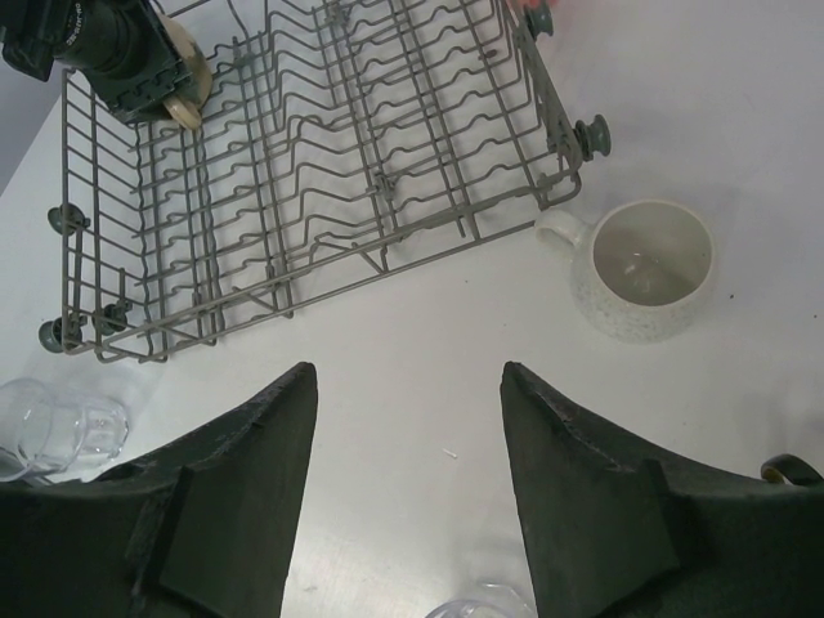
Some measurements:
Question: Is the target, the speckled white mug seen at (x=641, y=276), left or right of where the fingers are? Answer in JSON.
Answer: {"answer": "right"}

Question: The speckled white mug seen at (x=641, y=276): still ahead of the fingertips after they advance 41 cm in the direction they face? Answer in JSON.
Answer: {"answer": false}

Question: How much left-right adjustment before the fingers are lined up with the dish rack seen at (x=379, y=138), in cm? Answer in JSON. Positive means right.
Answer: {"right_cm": -3.3}

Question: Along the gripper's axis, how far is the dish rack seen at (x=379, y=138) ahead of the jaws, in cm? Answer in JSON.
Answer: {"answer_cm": 36.8}

